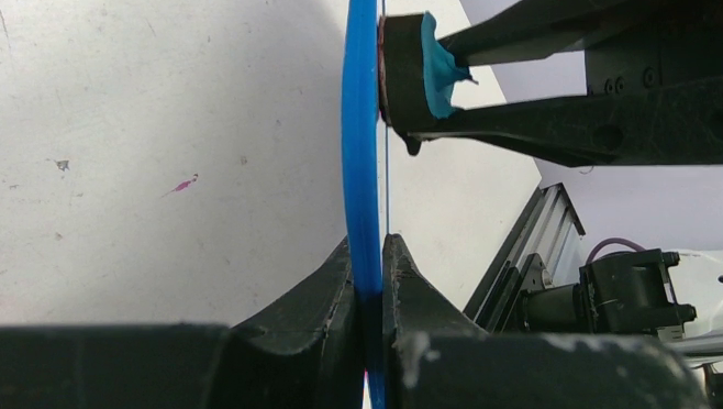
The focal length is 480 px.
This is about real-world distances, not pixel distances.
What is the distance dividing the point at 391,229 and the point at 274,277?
0.122m

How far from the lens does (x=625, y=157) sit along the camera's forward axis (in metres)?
0.136

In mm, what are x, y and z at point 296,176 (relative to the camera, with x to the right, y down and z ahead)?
(-42, -18, 311)

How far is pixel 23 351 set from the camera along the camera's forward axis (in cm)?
3.5

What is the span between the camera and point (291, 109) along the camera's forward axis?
32.7 cm

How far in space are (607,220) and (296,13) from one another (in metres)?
0.571

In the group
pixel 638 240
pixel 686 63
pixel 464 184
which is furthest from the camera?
pixel 638 240

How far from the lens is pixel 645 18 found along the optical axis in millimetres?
146

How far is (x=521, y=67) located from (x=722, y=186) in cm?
31.6

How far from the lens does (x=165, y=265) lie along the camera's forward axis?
0.230 m

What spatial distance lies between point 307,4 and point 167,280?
0.810 feet

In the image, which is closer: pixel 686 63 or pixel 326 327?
pixel 326 327

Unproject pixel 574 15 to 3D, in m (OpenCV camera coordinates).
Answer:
(0.066, -0.058, 0.141)

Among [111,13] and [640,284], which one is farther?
[640,284]

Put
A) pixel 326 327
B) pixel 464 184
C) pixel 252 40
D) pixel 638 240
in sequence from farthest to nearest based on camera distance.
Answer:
pixel 638 240 > pixel 464 184 > pixel 252 40 > pixel 326 327

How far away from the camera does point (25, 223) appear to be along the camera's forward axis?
7.64 inches

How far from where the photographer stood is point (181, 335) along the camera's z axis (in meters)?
0.035

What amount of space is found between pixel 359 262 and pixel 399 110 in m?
0.068

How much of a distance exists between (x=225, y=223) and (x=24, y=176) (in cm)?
9.1

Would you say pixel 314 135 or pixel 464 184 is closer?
pixel 314 135

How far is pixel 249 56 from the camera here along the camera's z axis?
311mm

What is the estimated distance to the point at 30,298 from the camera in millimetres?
188

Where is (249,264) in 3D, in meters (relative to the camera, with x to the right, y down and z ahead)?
(-0.060, 0.032, 0.266)
